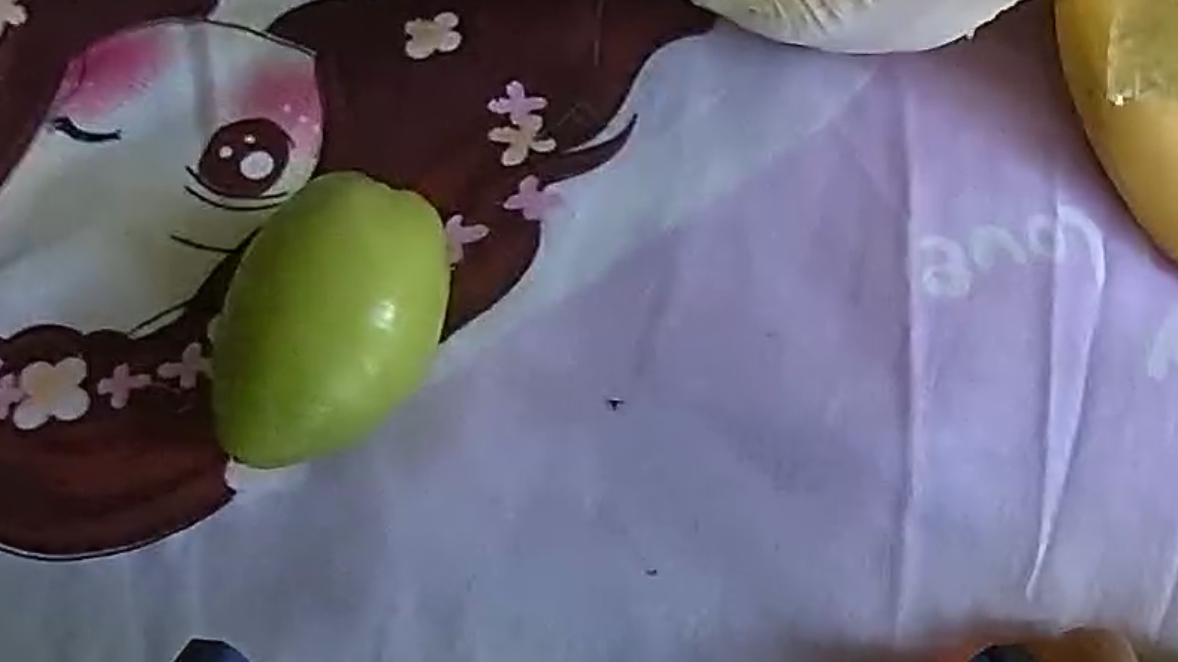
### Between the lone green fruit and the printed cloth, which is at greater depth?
printed cloth

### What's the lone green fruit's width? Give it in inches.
1.4

